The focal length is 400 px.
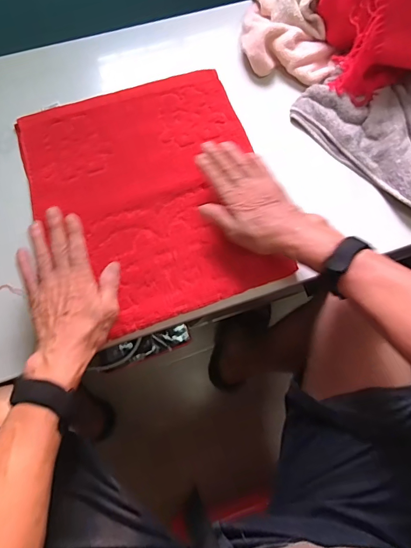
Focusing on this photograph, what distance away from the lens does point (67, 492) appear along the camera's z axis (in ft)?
1.518

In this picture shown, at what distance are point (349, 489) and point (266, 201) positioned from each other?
342 mm

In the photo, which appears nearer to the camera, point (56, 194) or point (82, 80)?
point (56, 194)

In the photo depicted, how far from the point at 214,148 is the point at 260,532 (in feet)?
1.459

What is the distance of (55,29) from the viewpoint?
3.884ft

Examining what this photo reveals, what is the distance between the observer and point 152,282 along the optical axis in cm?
52.2

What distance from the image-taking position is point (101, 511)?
1.584ft

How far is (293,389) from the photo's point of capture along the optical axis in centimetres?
59.5

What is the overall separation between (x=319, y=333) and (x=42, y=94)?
0.540 m

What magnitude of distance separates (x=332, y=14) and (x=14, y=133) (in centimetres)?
51.4

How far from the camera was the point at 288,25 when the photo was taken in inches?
23.08

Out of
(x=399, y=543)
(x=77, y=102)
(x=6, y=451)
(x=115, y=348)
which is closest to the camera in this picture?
(x=6, y=451)

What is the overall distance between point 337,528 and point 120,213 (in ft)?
1.452

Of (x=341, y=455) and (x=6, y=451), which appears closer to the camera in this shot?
(x=6, y=451)

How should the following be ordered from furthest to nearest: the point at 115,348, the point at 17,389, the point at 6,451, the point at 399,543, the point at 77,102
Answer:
the point at 115,348 > the point at 77,102 > the point at 399,543 > the point at 17,389 > the point at 6,451

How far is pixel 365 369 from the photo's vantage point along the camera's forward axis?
1.758 ft

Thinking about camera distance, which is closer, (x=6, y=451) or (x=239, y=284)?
(x=6, y=451)

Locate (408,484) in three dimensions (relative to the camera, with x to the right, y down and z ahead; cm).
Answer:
(22.0, 22.4, 53.2)

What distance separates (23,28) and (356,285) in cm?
134.2

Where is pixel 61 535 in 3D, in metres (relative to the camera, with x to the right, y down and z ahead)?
(-0.151, 0.258, 0.444)

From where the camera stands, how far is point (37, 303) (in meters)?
0.436

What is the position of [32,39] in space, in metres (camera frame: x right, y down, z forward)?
(-0.603, -0.814, 1.182)

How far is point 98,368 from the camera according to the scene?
76.1cm
